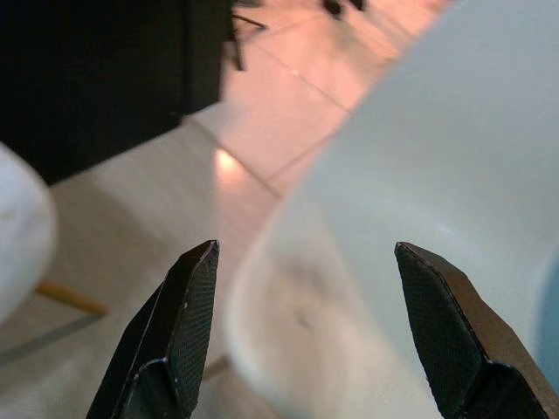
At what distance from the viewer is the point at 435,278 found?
0.09 meters

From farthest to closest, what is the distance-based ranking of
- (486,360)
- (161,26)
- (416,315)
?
1. (161,26)
2. (416,315)
3. (486,360)

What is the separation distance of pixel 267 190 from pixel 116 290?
45.8 cm

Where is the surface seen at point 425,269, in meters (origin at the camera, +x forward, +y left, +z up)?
(0.091, -0.038, -0.016)

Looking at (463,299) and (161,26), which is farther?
(161,26)

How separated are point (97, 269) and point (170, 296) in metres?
0.81

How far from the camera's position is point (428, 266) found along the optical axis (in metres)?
0.09

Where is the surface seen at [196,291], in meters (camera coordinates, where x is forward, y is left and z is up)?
(0.087, 0.020, -0.021)

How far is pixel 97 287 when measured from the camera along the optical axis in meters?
0.78

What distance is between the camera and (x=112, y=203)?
869 millimetres

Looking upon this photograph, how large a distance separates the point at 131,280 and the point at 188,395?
2.563ft

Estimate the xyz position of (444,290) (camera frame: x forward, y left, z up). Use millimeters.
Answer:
(82, -38, -20)

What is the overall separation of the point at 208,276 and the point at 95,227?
83.8 centimetres

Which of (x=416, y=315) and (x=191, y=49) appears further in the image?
(x=191, y=49)

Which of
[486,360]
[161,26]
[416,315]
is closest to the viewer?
[486,360]

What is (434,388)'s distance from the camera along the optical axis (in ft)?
0.28

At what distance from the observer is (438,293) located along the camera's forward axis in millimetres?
84

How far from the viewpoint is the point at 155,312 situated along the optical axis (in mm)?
77

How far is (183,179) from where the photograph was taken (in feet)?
3.15

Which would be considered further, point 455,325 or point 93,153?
point 93,153

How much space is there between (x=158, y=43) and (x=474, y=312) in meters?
0.87

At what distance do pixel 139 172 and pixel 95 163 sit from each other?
110mm

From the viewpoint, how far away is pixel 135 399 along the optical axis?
0.06 m
